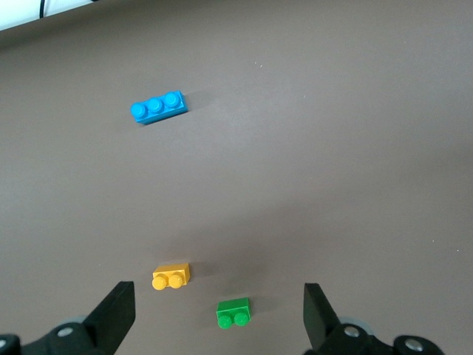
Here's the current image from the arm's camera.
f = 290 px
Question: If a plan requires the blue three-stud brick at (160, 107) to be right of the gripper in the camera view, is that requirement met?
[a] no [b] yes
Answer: a

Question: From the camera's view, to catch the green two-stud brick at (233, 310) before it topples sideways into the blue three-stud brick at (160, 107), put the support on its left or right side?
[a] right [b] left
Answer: b

